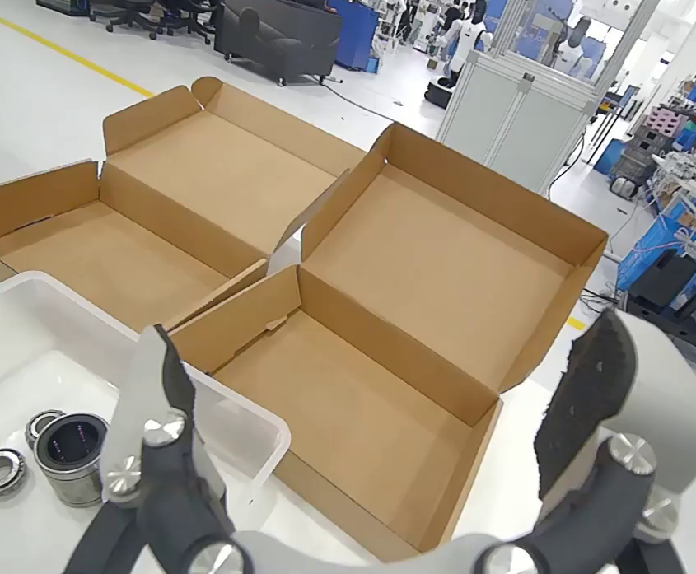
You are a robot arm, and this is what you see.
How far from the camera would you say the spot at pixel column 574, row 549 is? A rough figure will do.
The distance between the lens and the spot at pixel column 574, row 549 is 6 cm.
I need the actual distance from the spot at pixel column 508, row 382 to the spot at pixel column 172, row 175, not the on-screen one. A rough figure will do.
The spot at pixel column 508, row 382 and the spot at pixel column 172, row 175 sit about 54 cm from each other.
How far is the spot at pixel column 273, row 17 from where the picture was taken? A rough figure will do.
The distance between the lens and the spot at pixel column 273, row 17 is 297 cm.
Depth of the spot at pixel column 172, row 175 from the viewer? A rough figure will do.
The range from the camera to the spot at pixel column 172, row 175 is 60 cm.
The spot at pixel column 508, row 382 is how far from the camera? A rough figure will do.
From where the picture was taken, the spot at pixel column 508, row 382 is about 43 cm away.
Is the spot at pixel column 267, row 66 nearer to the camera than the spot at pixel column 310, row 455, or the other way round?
Looking at the spot at pixel column 310, row 455 and the spot at pixel column 267, row 66, what sits nearer the lens is the spot at pixel column 310, row 455.
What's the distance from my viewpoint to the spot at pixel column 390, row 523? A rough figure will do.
The depth of the spot at pixel column 390, row 523 is 37 cm.
